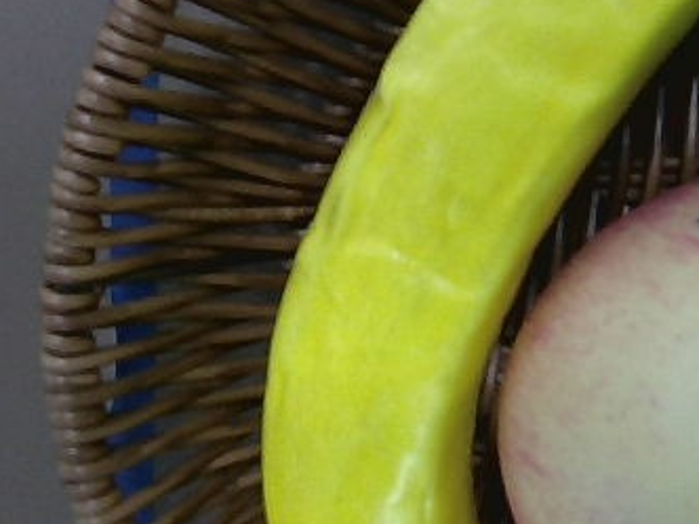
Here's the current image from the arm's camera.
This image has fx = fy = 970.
- I want to know how far the point at (377, 356) is from the camera.
A. 0.203m
B. 0.128m
- B
- I wonder if the point at (407, 274) is further away from the camera than the point at (306, 158).
A. No
B. Yes
- A
- How far from the camera would you say the point at (561, 314) is?
A. 0.070m
B. 0.038m
C. 0.130m
- C
